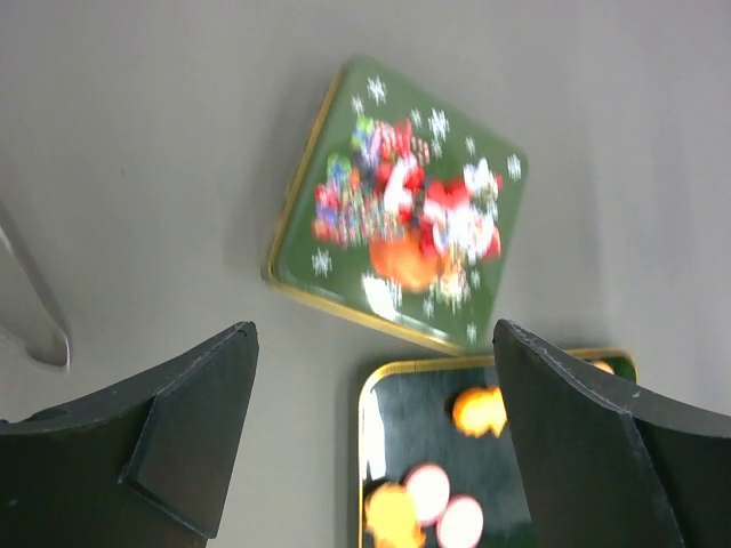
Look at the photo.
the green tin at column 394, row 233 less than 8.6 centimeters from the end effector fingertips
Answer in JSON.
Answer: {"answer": false}
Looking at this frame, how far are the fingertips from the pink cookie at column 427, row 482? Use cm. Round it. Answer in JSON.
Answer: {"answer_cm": 27}
